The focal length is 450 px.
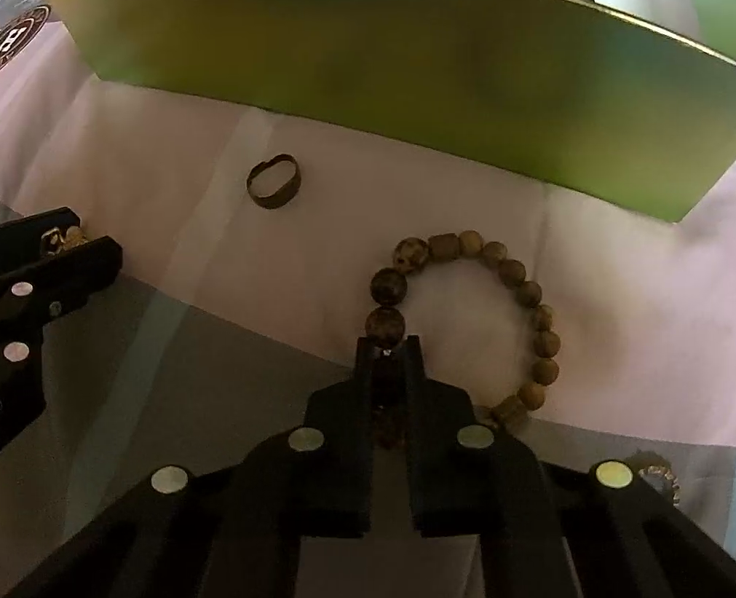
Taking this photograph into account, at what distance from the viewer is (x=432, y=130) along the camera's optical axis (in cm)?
13.9

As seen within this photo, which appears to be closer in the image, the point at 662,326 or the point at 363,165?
the point at 662,326

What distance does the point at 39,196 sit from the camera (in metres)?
0.16

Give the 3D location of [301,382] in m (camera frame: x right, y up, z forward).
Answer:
(-0.019, -0.025, 0.128)

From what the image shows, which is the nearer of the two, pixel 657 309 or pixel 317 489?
pixel 317 489

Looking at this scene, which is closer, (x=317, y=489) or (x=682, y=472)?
(x=317, y=489)

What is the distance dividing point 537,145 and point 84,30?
19.6cm

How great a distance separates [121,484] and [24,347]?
0.195ft

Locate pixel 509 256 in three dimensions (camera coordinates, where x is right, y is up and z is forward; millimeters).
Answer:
(44, 13, 134)

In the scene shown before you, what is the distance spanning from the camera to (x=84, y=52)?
0.16 metres

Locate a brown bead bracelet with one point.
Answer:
(531, 307)

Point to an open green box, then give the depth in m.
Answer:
(397, 54), 0.112 m

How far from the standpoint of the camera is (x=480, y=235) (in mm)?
135

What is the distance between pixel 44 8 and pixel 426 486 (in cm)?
40.1

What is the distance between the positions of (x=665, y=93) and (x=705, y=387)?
3.63 inches

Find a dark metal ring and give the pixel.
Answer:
(272, 180)

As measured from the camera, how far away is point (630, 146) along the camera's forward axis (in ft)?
0.36

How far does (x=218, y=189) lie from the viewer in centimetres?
15.2

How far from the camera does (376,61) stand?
0.12 m

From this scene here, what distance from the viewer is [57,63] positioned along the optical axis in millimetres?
179
